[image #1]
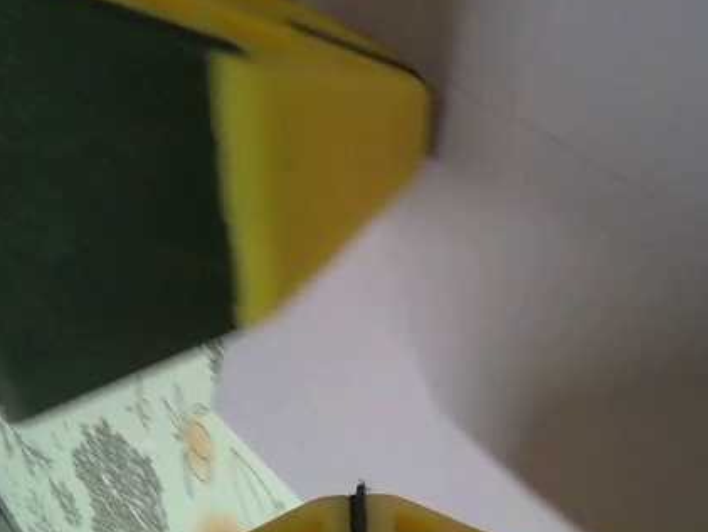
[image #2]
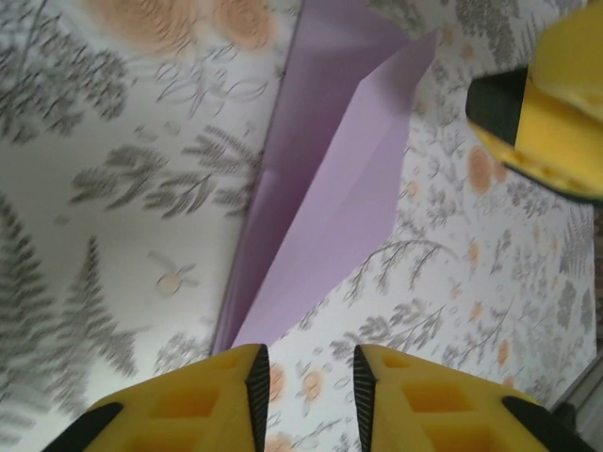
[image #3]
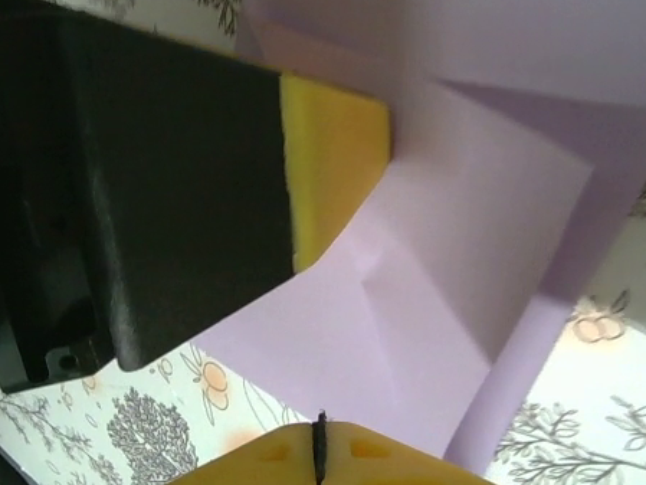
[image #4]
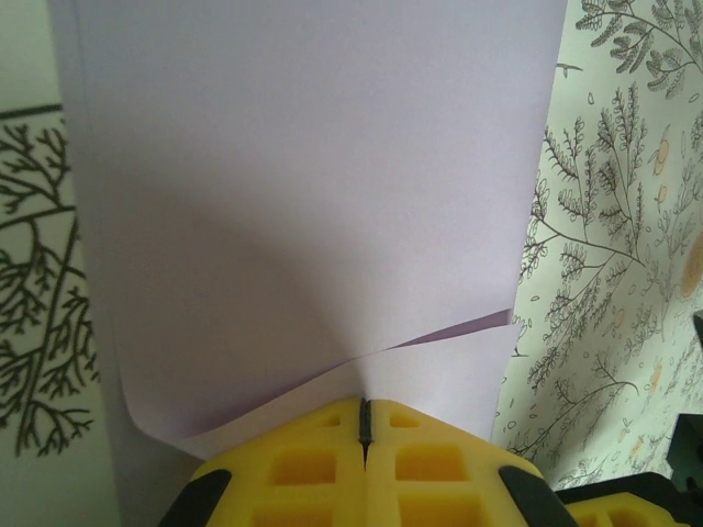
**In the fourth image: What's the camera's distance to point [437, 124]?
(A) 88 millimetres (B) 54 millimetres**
A

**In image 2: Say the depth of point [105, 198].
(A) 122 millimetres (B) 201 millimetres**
A

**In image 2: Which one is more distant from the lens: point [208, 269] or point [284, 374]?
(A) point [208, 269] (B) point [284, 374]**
B

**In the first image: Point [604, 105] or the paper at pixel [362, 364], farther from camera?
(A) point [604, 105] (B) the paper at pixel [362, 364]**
B

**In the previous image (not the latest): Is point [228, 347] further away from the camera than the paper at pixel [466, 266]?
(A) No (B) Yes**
B

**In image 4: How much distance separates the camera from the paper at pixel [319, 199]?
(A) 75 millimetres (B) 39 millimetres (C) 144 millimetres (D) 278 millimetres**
A

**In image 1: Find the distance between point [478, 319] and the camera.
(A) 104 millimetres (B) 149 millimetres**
A

